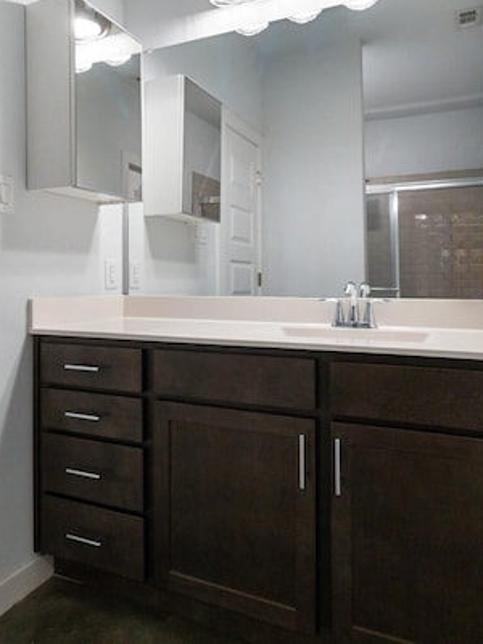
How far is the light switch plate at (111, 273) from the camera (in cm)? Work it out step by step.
Endpoints: (112, 259), (112, 291)
Real span: about 13.4 cm
Span in pixels = 291 - 259 = 32 px
Focal length: about 500 px
Depth = focal length * real span / span in pixels = 500 * 13.4 / 32 = 209.4 cm
